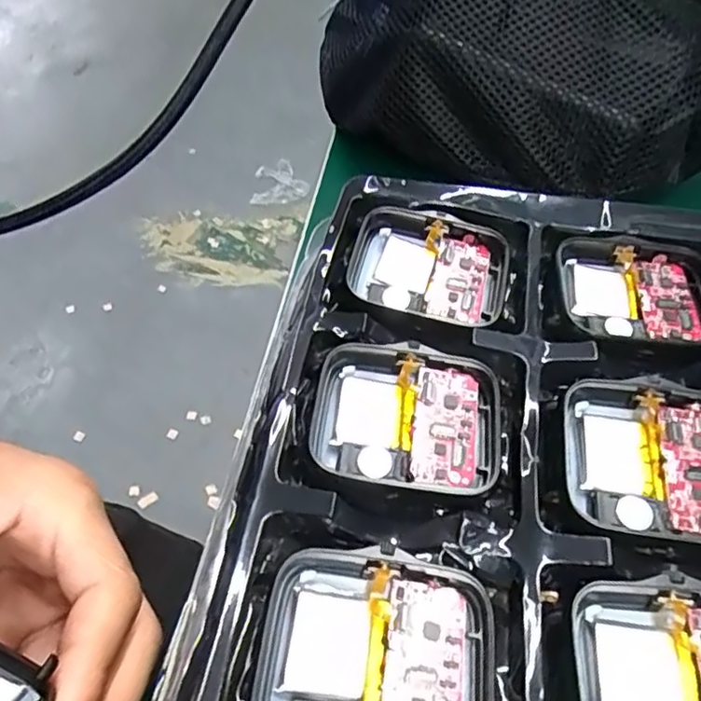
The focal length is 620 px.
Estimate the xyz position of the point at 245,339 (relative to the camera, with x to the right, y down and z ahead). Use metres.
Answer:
(-0.200, -0.020, 1.176)

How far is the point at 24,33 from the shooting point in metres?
1.73

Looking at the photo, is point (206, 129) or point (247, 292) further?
point (206, 129)

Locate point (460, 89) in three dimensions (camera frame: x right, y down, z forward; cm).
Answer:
(5.6, -13.4, 31.6)

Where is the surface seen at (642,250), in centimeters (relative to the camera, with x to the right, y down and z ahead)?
(8.5, -2.9, 18.0)

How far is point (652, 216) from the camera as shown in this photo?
0.18m

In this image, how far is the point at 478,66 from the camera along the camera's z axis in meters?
0.31

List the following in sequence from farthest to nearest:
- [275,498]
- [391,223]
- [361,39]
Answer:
1. [361,39]
2. [391,223]
3. [275,498]

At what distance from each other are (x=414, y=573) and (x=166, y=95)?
6.110ft

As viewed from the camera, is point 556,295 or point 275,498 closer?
point 275,498

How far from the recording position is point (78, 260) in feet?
4.08

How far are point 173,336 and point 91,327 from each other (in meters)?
0.16

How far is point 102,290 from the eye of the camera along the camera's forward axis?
1.21 meters

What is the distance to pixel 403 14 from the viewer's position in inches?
12.83

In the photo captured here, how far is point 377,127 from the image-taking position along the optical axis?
0.34 m

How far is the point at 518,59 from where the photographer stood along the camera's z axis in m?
0.30

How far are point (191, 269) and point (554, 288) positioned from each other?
45.29 inches

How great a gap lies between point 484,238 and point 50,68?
6.224ft

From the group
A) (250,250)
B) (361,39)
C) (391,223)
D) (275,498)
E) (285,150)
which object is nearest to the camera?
(275,498)

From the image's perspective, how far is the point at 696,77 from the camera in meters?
0.31

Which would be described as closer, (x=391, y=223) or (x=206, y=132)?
(x=391, y=223)

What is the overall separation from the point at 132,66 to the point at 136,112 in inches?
6.26

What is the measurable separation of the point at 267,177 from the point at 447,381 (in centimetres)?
134.4
